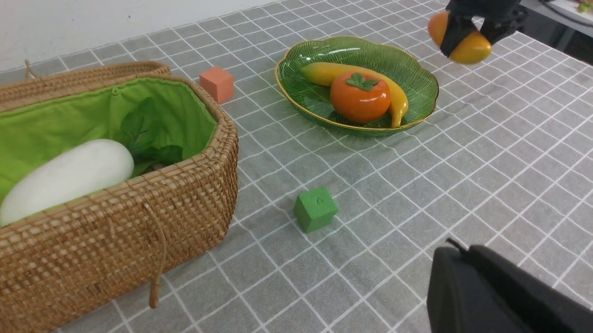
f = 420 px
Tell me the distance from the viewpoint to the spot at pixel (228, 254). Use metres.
0.441
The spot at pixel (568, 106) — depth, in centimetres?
70.3
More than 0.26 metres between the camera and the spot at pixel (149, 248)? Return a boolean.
true
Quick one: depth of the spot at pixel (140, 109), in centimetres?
45.7
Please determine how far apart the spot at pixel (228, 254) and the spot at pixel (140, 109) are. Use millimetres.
185
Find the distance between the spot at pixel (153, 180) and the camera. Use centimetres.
34.9
